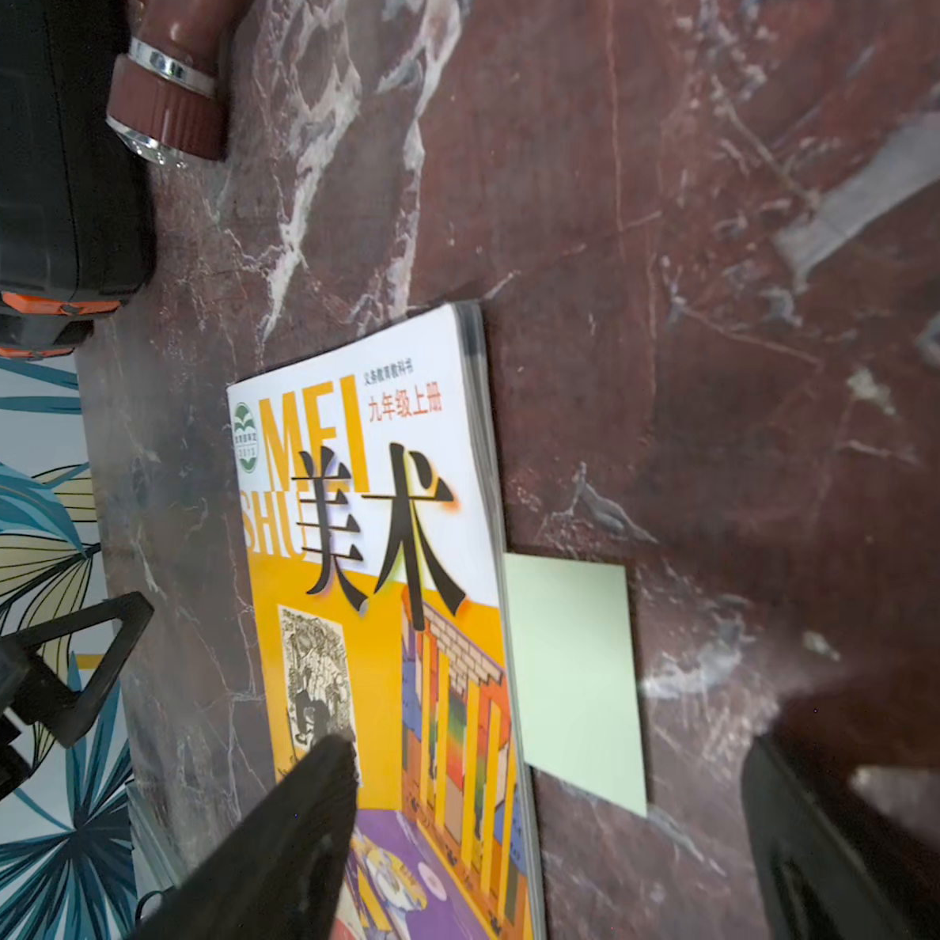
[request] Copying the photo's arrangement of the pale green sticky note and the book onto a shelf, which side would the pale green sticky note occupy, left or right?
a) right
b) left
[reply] a
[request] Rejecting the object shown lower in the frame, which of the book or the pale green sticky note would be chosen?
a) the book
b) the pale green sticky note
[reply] a
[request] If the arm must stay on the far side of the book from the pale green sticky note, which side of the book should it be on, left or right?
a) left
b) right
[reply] a
